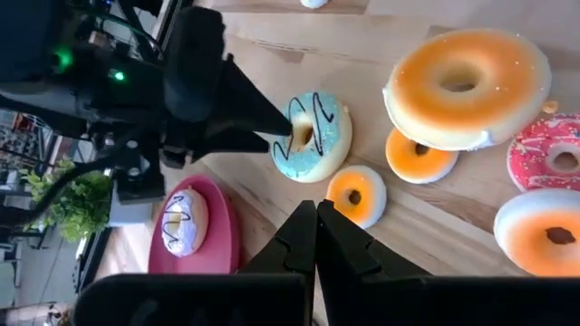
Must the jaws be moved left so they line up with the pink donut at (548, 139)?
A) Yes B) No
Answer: B
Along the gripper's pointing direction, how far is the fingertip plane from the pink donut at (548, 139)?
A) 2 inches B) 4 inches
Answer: A
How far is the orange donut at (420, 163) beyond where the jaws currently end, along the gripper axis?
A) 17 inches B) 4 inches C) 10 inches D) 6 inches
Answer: B
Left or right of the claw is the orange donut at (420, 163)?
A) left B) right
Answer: B
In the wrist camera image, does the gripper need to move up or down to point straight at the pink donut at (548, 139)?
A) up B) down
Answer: A
